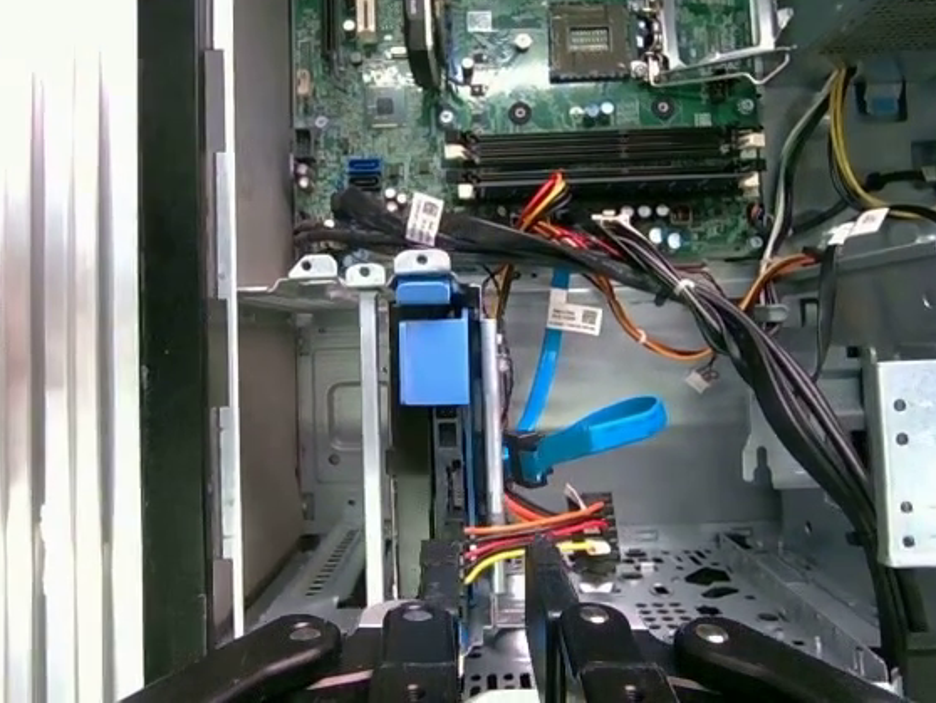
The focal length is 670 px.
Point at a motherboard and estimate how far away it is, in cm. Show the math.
Pixel: (485, 44)
Opposite edges: (294, 78), (740, 78)
Span in the image = 740 - 294 = 446 px
Physical span ≈ 23.2 cm
Depth = focal length · physical span / span in the image = 670 · 23.2 / 446 = 34.9 cm
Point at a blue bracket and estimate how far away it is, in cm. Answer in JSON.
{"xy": [628, 421], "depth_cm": 22.9}
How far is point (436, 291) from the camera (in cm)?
20.3
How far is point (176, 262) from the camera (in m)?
0.19
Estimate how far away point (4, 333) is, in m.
0.37
